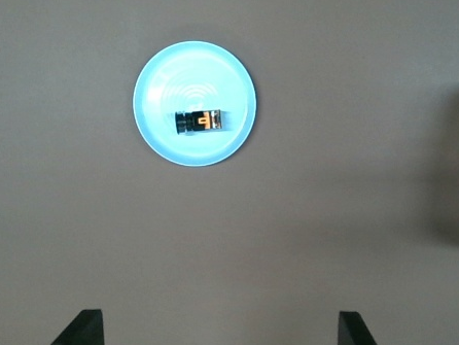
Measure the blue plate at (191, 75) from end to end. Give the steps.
Physical span ≈ 18.5 cm
Opposite edges: (194, 41), (194, 166)
Span in pixels = 166 − 41 = 125 px
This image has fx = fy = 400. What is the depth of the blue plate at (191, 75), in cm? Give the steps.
Depth = focal length × physical span / span in pixels = 400 × 18.5 / 125 = 59.2 cm
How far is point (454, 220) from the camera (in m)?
0.632
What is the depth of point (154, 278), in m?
0.660
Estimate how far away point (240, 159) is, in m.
0.626
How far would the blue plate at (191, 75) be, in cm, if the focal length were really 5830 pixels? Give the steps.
Depth = focal length × physical span / span in pixels = 5830 × 18.5 / 125 = 862.8 cm
